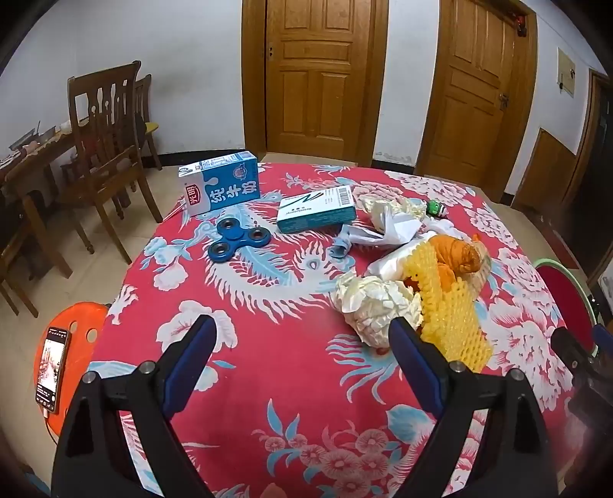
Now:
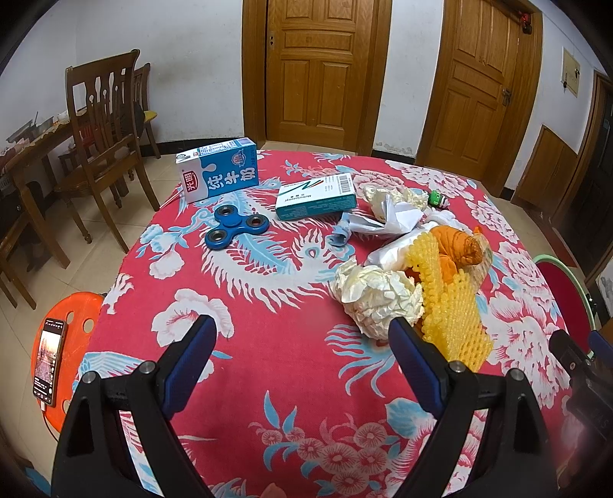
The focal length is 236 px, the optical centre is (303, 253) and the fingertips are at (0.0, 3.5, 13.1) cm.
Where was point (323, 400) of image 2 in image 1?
[324, 407]
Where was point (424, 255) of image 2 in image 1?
[422, 265]
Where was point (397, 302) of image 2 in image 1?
[396, 311]
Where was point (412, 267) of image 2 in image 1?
[410, 276]
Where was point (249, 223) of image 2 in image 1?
[251, 236]
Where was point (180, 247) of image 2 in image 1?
[184, 260]
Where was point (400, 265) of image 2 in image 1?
[399, 275]
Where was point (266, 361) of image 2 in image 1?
[268, 370]
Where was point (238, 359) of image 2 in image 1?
[241, 369]
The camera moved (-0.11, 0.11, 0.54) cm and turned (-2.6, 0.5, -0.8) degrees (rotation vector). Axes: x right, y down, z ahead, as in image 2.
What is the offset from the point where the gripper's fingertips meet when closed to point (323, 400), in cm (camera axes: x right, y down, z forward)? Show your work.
In image 1: (324, 407)
Lens distortion: too large to triangulate
Depth ≈ 14.0 cm
Right of the camera ≈ 1.3 cm
Down from the camera ≈ 10.1 cm
Offset = (right, down, depth) - fingertips = (1.3, 10.1, 14.0) - (0.0, 3.5, 13.1) = (1.3, 6.6, 0.9) cm
Between the fingers? no
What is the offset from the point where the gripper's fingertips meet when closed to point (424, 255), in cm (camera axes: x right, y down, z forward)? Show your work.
In image 1: (422, 265)
Lens distortion: small
With the camera's turn undone = (422, 265) rotated by (2.6, -0.5, 0.8) degrees = (419, 256)
Parallax in x = 419 - 424 = -5 px, too small to triangulate
Depth ≈ 16.6 cm
Right of the camera ≈ 9.3 cm
Down from the camera ≈ 0.2 cm
Offset = (right, down, depth) - fingertips = (9.3, 0.2, 16.6) - (0.0, 3.5, 13.1) = (9.3, -3.3, 3.5) cm
Between the fingers? no
